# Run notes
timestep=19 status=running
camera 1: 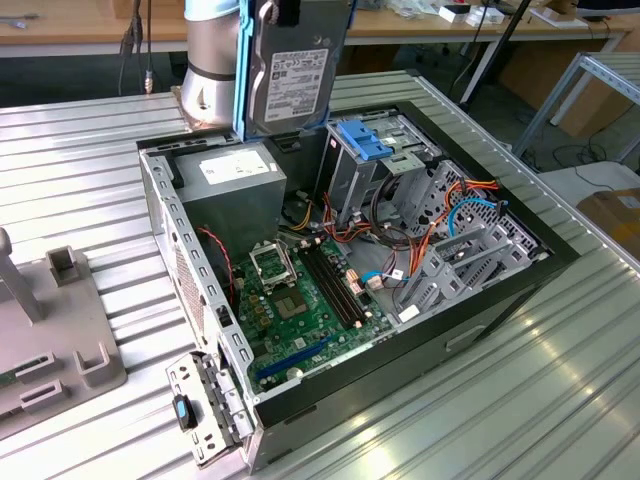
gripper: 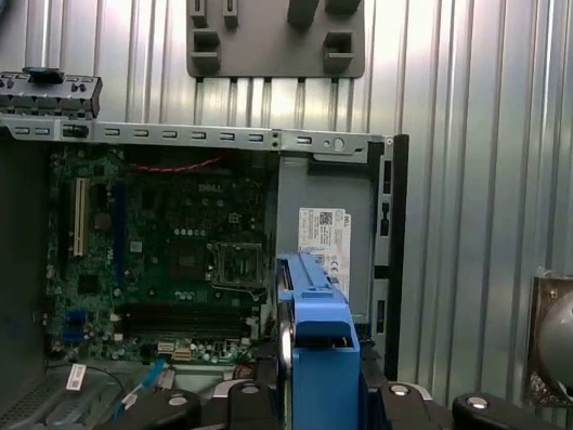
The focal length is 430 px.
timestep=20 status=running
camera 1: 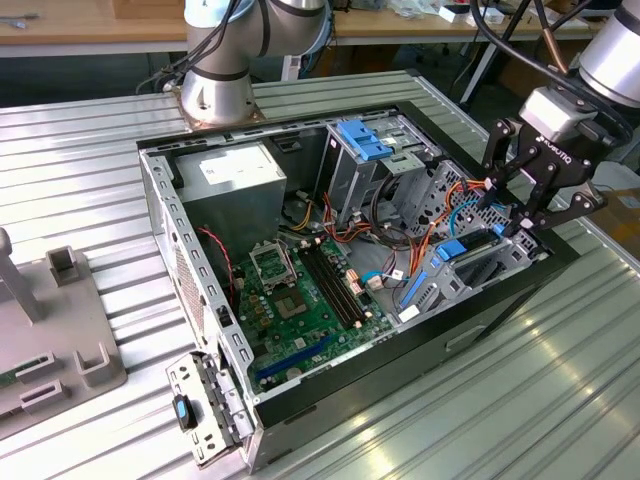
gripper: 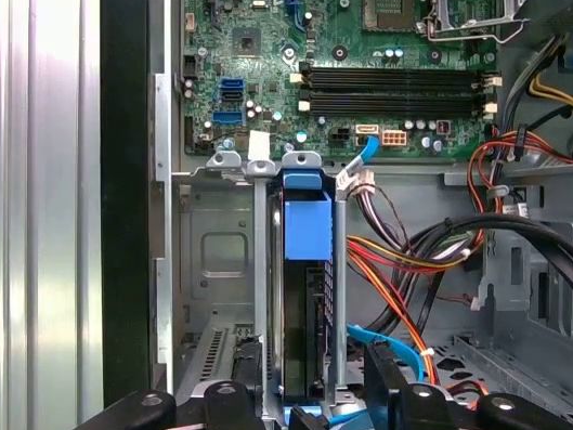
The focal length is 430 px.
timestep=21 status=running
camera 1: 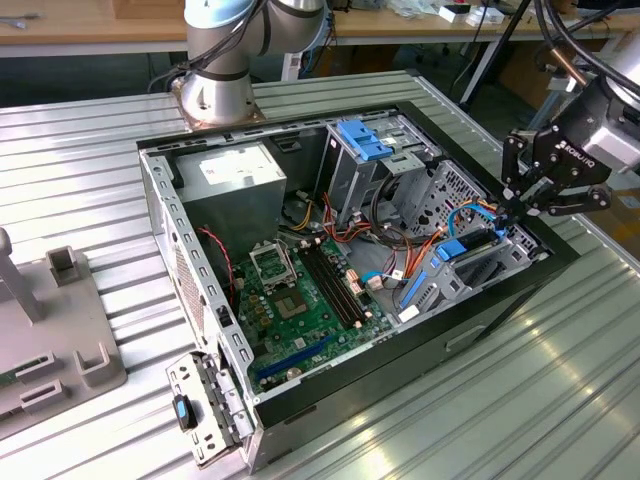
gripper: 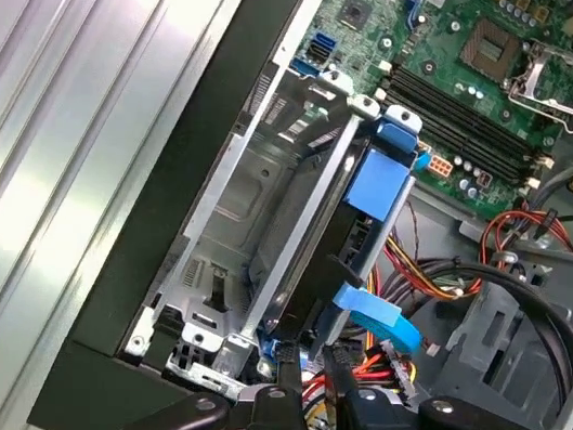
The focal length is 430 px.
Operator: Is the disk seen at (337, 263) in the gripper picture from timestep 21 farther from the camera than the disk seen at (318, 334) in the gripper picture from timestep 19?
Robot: Yes.
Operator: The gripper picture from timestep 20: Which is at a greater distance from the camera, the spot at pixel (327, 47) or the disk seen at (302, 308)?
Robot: The spot at pixel (327, 47).
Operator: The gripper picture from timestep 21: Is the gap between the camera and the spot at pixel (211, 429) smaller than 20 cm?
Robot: Yes.
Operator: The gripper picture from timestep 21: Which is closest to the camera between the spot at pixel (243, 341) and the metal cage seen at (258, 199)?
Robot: The spot at pixel (243, 341).
